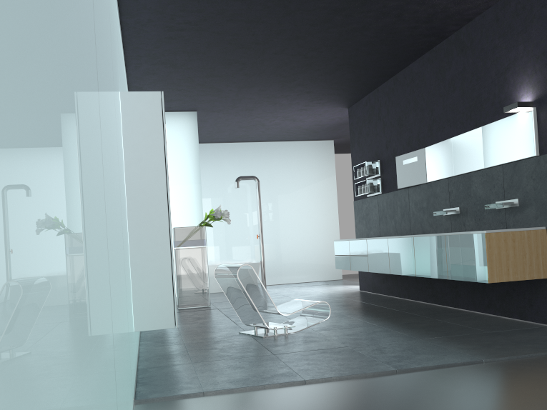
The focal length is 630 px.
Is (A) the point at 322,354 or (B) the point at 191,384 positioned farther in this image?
(A) the point at 322,354

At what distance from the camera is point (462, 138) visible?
8.43m

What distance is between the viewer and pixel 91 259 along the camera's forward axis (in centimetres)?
192

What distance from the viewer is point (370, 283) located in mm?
12314

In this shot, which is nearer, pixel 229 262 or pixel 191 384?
pixel 191 384

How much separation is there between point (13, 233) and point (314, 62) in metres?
9.19

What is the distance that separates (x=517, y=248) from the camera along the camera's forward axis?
6662 mm

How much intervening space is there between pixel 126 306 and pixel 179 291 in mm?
7107

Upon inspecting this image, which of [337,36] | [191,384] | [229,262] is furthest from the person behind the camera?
[229,262]

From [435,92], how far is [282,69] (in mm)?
2396

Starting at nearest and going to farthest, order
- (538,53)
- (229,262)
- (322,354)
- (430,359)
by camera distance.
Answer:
(430,359)
(322,354)
(538,53)
(229,262)

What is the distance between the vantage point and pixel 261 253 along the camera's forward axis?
15770 mm

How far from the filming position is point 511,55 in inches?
288

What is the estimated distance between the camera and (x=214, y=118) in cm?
1343

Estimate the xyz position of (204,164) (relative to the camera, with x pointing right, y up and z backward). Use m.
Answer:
(-1.76, 1.03, -16.42)

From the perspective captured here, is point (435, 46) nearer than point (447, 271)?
No

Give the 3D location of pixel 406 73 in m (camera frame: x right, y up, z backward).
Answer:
(2.14, 2.11, -10.25)

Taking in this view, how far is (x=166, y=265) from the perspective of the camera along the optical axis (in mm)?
5912

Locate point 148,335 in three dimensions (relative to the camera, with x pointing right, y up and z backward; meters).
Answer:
(-1.62, -1.69, -8.22)

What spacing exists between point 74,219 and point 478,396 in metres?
3.44

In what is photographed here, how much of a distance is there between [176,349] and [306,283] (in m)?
9.52

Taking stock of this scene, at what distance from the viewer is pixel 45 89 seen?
1.18 m

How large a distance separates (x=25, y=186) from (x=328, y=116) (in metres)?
13.3
